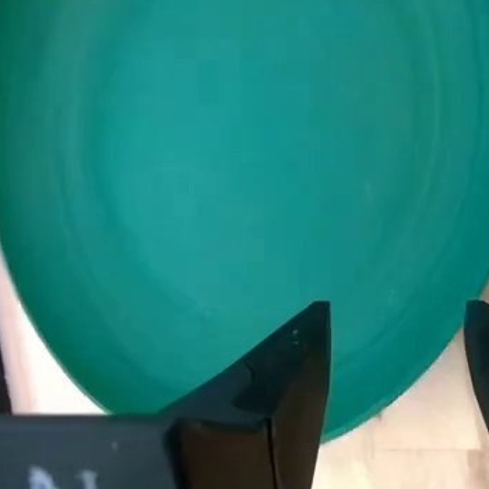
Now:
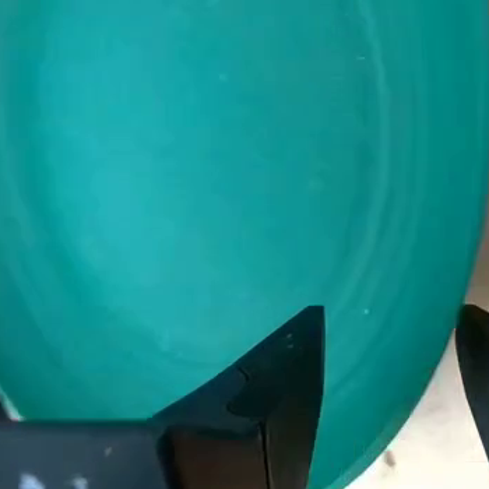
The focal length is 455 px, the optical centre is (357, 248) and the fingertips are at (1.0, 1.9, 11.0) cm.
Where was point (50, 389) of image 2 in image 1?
[91, 339]
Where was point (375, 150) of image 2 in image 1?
[421, 164]
